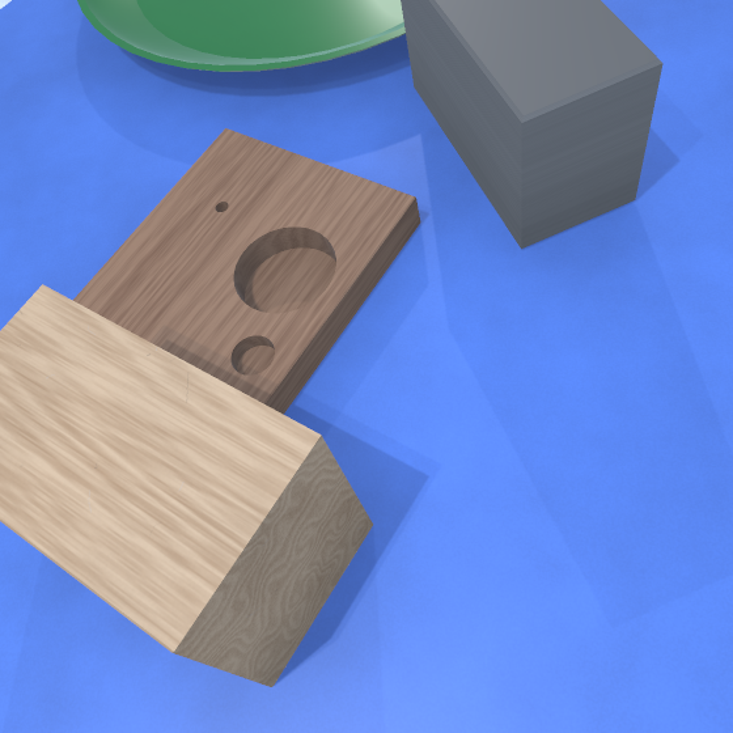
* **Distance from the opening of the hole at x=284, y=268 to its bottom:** 13 mm
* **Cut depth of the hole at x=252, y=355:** 7 mm
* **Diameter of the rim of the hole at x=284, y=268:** 39 mm
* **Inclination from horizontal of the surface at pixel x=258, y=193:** 0°
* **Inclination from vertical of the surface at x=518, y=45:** 90°
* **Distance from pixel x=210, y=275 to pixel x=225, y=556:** 138 mm
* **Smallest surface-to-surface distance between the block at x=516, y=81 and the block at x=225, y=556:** 114 mm
